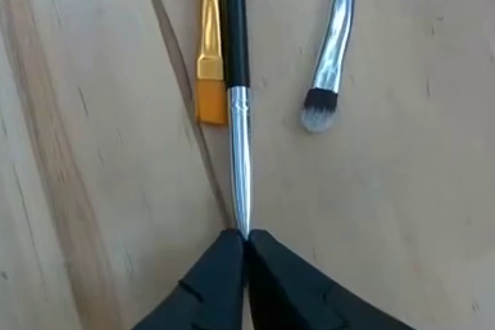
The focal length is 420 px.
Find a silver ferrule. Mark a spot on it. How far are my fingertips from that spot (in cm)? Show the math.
Where the fingertips would meet: pixel (254, 252), depth ≈ 10.9 cm
Silver ferrule: pixel (239, 93), depth ≈ 10.6 cm
Forward = object depth − fingertip depth = 10.6 − 10.9 = -0.3 cm
Right of the fingertips ≈ -0.4 cm
Down from the fingertips ≈ -4.1 cm
Distance = √(forward² + right² + down²) = √((-0.3)² + (-0.4)² + (-4.1)²) = 4.1 cm
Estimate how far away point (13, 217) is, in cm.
10.4
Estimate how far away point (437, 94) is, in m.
0.109
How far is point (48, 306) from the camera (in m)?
0.102
